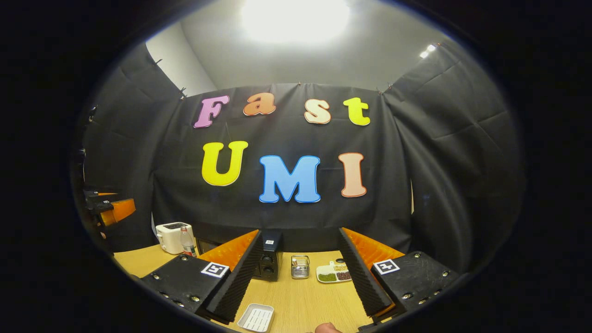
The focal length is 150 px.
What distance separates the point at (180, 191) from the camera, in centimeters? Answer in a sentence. In this image, the depth of the point at (180, 191) is roughly 77.6 centimeters.
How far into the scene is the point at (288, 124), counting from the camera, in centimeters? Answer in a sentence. The point at (288, 124) appears at a camera distance of 90.8 centimeters.
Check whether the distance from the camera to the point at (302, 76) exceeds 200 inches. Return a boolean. false
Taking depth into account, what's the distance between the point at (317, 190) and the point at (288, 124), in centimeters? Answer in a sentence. The 3D distance between the point at (317, 190) and the point at (288, 124) comes to 49.5 centimeters.
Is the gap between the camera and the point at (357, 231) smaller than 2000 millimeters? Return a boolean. true
